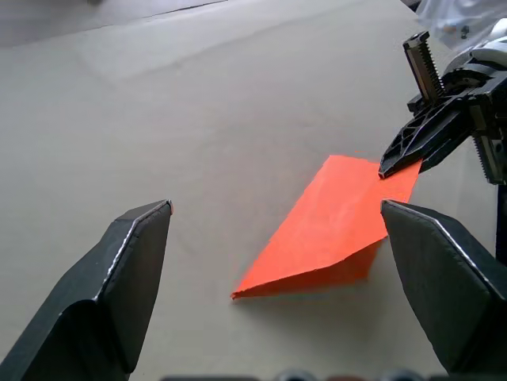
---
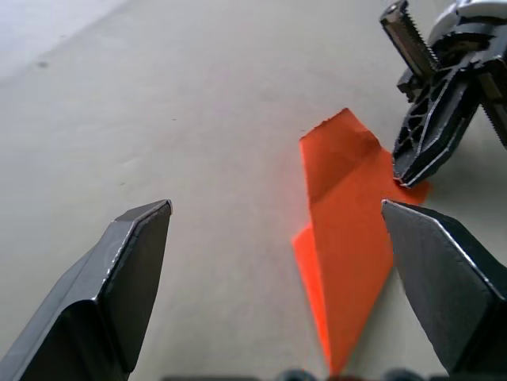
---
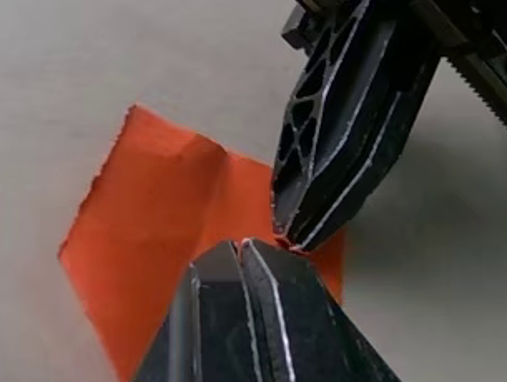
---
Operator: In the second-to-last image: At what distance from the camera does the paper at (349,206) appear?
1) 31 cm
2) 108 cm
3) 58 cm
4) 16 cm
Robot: 4) 16 cm
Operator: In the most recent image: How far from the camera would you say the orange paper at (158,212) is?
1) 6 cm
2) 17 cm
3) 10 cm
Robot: 2) 17 cm
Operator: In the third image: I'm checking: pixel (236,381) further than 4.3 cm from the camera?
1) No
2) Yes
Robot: 2) Yes
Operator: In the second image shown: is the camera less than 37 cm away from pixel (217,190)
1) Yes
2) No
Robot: 1) Yes
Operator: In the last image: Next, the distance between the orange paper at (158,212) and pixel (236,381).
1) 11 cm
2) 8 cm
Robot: 1) 11 cm
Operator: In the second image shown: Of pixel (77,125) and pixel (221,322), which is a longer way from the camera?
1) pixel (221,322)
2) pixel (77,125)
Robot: 2) pixel (77,125)
